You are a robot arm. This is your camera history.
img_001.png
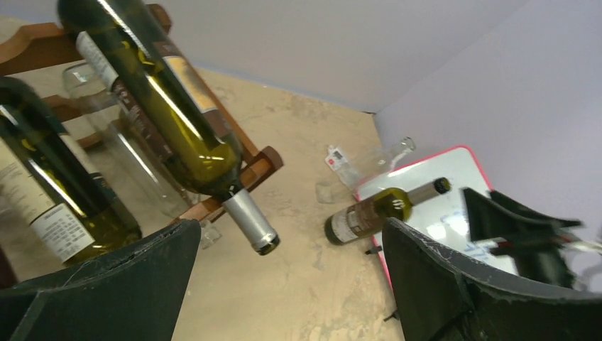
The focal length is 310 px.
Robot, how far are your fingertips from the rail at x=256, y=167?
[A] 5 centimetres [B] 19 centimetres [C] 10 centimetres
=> [B] 19 centimetres
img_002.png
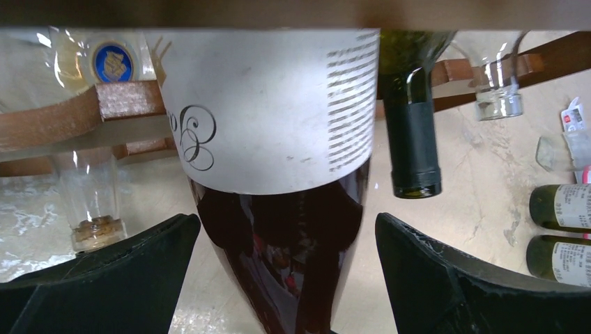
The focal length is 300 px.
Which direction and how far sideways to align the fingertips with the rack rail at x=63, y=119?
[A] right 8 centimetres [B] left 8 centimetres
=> [B] left 8 centimetres
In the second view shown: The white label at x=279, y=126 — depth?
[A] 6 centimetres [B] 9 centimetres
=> [B] 9 centimetres
